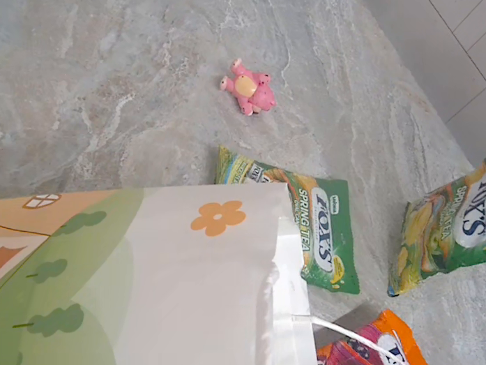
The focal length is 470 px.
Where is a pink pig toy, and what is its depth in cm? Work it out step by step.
Position in the image: (249, 84)
Edges: (231, 67), (269, 108)
Size in the image = √((269 - 231)² + (108 - 67)²) = 56 px
Physical size ≈ 6.3 cm
Depth = focal length × physical size / size in the image = 470 × 6.3 / 56 = 52.9 cm
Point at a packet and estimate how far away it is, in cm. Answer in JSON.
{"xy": [450, 241], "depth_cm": 47.4}
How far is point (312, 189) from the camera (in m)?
0.54
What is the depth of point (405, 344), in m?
0.47
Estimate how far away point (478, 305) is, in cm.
57.3
